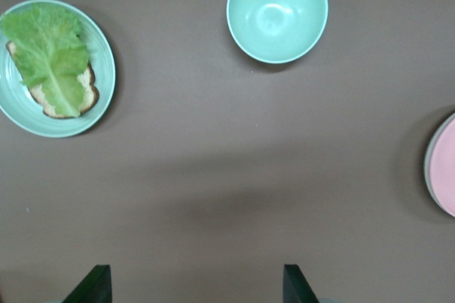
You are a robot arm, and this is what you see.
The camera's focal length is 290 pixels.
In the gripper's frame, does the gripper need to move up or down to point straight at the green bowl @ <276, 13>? up
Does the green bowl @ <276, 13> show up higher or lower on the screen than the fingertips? higher
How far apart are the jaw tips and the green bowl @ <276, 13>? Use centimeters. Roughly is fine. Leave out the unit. 39
